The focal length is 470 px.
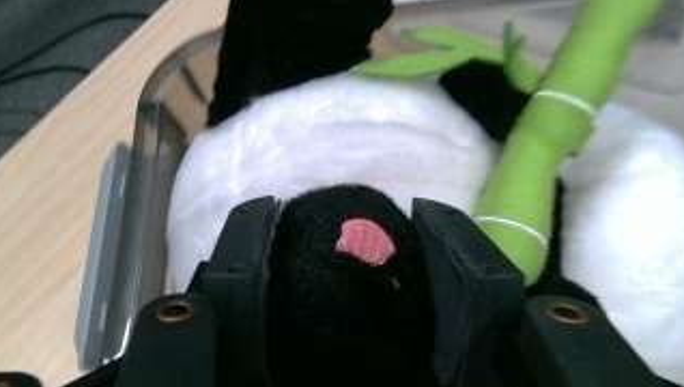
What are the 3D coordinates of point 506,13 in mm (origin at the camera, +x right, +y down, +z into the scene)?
(62, -68, 185)

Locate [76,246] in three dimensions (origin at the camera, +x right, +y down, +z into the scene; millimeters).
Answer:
(-173, 34, 289)

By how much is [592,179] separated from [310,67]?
0.098m

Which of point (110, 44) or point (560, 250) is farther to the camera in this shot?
point (110, 44)

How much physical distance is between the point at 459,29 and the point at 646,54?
0.687 ft

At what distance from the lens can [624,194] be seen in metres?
0.151

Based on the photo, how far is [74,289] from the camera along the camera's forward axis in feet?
0.901

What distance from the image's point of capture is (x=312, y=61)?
15.4cm

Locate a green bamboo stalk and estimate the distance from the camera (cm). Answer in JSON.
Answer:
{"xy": [547, 127], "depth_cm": 13.9}

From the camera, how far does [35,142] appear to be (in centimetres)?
33.0

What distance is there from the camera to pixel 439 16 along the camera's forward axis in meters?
0.185

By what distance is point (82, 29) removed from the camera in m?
1.297

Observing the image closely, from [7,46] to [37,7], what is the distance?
15.8 centimetres

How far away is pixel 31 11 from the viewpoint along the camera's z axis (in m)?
1.344

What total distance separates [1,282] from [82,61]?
3.806ft

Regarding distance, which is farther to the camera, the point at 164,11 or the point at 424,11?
the point at 164,11

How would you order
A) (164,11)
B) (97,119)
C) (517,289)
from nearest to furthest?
(517,289), (97,119), (164,11)

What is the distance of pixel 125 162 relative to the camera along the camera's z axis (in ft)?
0.611
